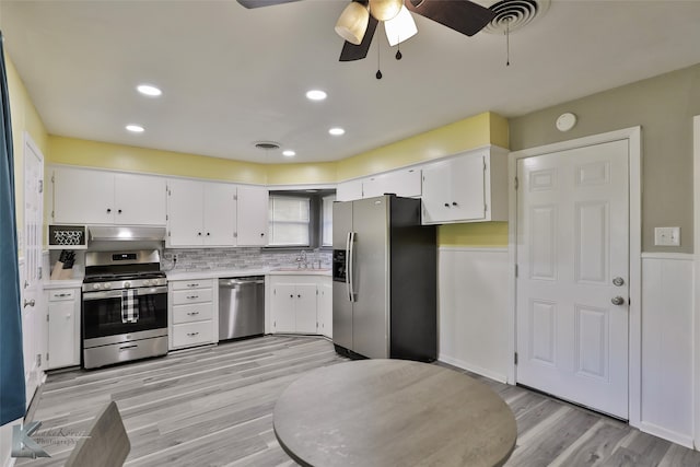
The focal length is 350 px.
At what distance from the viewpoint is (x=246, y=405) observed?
281cm

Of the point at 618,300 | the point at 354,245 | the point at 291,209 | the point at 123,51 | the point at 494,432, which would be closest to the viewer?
the point at 494,432

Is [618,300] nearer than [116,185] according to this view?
Yes

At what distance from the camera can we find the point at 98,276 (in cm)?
383

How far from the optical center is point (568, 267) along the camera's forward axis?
2.83m

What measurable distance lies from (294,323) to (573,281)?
10.7ft

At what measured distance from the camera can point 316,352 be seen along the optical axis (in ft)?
13.4

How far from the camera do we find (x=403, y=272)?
11.5ft

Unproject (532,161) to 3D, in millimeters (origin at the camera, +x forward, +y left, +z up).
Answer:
(3055, -1582, 627)

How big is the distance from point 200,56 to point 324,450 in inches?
86.5

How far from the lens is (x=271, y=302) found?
4730 mm

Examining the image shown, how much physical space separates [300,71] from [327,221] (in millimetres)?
3269

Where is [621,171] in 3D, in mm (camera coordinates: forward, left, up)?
(2539, -1963, 450)

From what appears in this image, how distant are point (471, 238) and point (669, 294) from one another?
59.8 inches

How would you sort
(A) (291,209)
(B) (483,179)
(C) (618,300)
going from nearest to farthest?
1. (C) (618,300)
2. (B) (483,179)
3. (A) (291,209)

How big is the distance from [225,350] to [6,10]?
3.48 meters

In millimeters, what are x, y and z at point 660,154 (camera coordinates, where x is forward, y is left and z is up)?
(2389, -2106, 535)

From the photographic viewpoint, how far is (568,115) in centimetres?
281

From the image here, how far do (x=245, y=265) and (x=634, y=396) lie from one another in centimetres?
446

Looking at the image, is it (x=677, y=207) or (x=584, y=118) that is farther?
(x=584, y=118)

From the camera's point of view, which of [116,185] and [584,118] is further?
[116,185]

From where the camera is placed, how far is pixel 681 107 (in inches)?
90.7

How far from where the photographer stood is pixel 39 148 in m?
3.16
